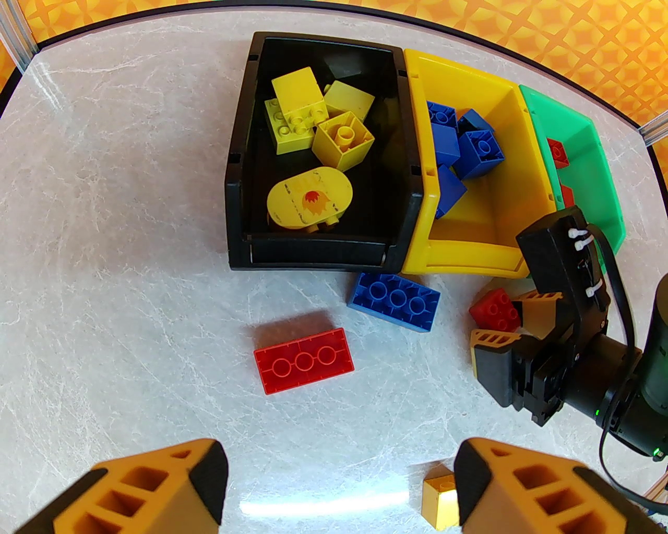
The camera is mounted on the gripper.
If the yellow bin seen at x=518, y=186 must end up exactly halfway across the photo, which way does it travel, right or left?
[A] left
[B] right
=> A
The yellow lego seen at x=342, y=143 is bigger than the black bin seen at x=369, y=240 in real life: true or false?
[A] false
[B] true
=> A
